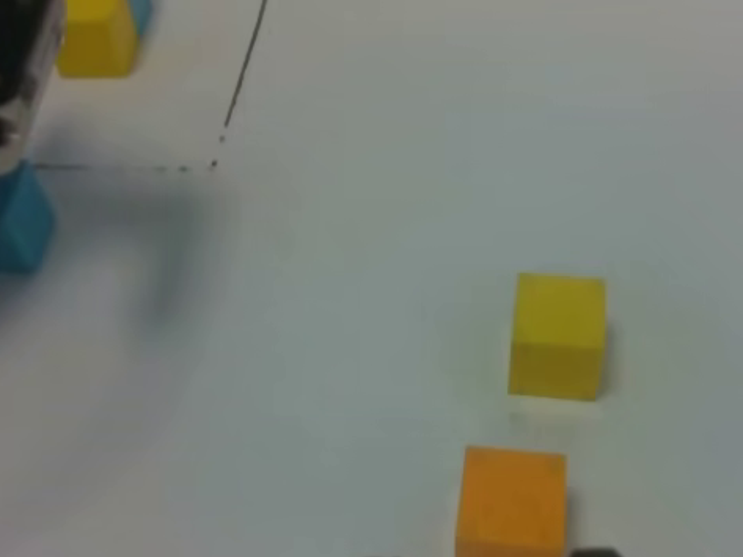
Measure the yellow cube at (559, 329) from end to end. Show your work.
True size ≈ 5.6 cm
Edge pixels: (554, 397), (564, 275)
Apparent size = √((564 − 554)² + (397 − 275)²) = 122 px
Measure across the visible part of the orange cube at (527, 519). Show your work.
True size ≈ 4.1 cm
Edge pixels: (458, 513), (566, 523)
Apparent size = √((566 − 458)² + (523 − 513)²) = 108 px
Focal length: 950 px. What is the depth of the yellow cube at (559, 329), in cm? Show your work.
Depth = focal length × true size ÷ apparent size = 950 × 5.6 ÷ 122 = 43.6 cm
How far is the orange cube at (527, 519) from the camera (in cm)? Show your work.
Depth = focal length × true size ÷ apparent size = 950 × 4.1 ÷ 108 = 36.1 cm
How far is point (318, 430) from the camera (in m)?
0.430
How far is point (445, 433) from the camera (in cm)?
42.9
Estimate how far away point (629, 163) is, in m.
0.542
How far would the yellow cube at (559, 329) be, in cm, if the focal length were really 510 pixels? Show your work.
Depth = focal length × true size ÷ apparent size = 510 × 5.6 ÷ 122 = 23.4 cm
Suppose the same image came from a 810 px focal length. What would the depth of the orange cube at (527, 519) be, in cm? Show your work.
Depth = focal length × true size ÷ apparent size = 810 × 4.1 ÷ 108 = 30.7 cm
